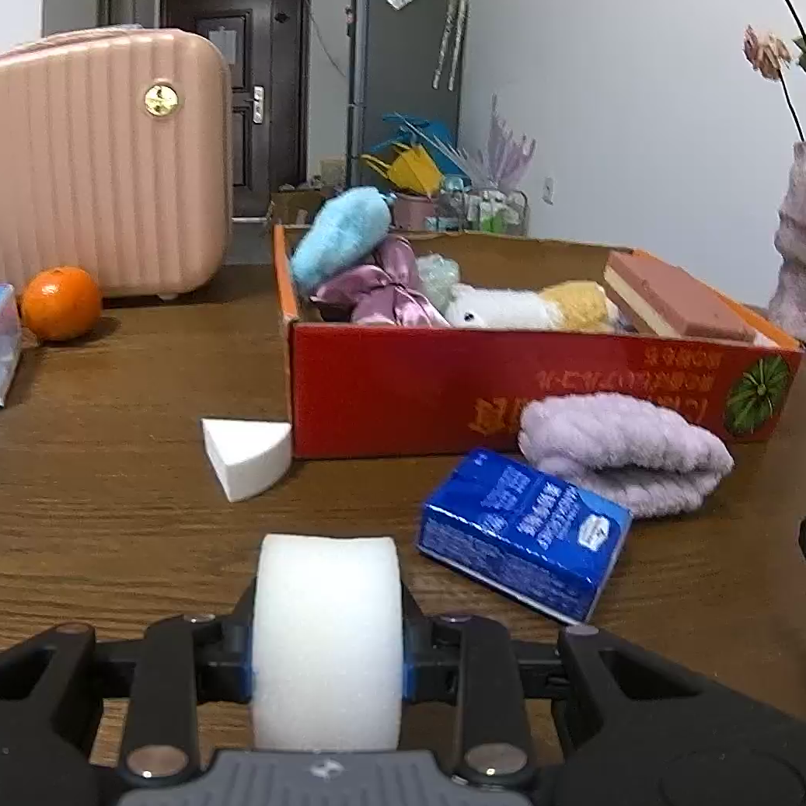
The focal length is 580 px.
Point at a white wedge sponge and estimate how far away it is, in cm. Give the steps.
Location: (326, 629)
Edges: (252, 642), (402, 642)
Span in the image = 402 - 252 = 150 px
True span ~ 2.8 cm
Distance = focal length * true span / span in the image = 580 * 2.8 / 150 = 10.8 cm
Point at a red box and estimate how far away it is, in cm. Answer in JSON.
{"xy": [370, 391], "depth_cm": 26.5}
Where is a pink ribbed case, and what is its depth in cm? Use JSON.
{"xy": [37, 159], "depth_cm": 39.1}
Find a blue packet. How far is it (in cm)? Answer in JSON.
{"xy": [529, 535], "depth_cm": 20.2}
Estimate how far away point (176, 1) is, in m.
3.441
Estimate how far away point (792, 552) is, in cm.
22.7
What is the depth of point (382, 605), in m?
0.110
